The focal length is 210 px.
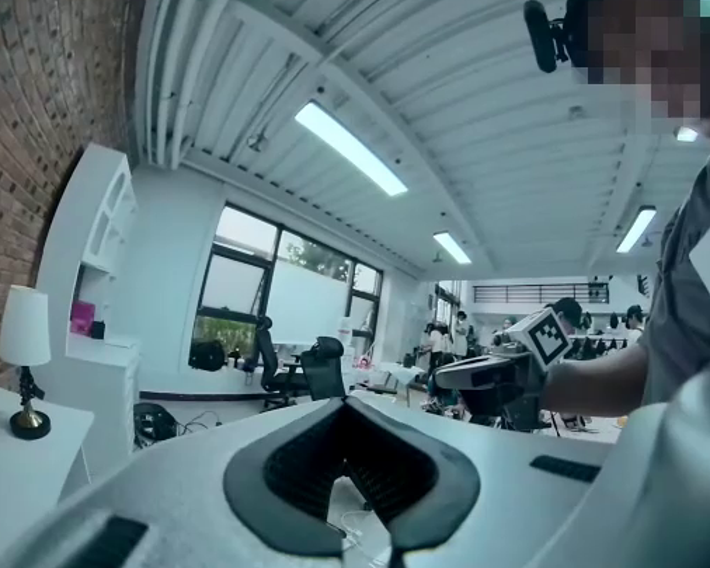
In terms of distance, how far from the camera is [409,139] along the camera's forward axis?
1.56 metres

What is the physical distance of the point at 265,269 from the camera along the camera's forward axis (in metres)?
2.98

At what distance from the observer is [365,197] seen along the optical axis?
2798 mm

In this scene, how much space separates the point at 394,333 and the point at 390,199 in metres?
2.58

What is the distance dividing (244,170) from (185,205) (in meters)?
0.88

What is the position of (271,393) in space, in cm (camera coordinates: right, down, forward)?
(-113.7, 151.2, 258.4)

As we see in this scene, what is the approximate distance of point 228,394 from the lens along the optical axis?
2184mm

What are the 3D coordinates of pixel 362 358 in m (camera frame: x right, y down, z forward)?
(0.159, 1.420, 3.920)

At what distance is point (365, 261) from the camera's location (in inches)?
174.37

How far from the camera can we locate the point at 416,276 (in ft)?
15.86

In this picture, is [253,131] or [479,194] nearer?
[253,131]

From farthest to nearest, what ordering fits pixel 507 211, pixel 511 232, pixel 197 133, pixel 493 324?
pixel 493 324 > pixel 511 232 > pixel 507 211 > pixel 197 133

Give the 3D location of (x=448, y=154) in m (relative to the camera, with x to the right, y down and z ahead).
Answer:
(0.908, -1.244, 1.820)

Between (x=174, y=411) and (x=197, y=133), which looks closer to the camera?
(x=174, y=411)

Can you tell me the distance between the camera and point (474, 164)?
1850 millimetres

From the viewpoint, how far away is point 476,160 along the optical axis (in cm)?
180.0

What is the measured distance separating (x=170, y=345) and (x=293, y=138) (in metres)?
2.55

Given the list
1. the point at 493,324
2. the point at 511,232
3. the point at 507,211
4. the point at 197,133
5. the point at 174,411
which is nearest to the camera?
the point at 174,411

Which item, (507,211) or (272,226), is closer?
(507,211)

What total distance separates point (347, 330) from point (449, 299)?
2435mm

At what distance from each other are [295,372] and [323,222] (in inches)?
88.89

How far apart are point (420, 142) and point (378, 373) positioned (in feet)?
10.44

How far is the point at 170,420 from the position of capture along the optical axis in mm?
1167
